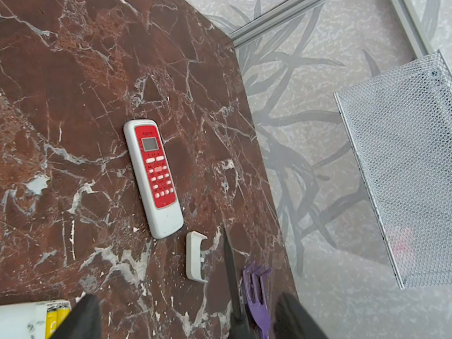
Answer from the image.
the white remote longest dimension: 5 in
the white remote depth: 15 in
